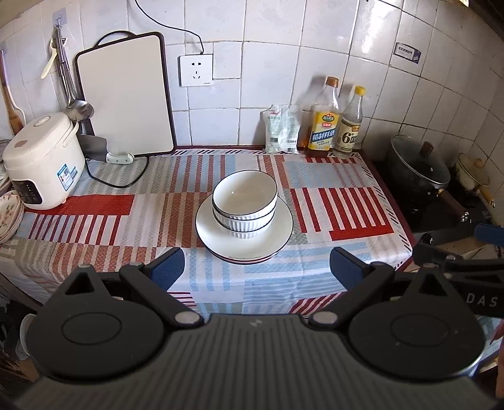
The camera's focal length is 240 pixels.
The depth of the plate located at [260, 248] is four hundred thirty-four millimetres.
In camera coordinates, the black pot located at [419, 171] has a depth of five hundred seventy-seven millimetres.
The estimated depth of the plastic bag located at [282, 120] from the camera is six hundred seventy-one millimetres.
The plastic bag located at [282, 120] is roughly one hundred three millimetres across.
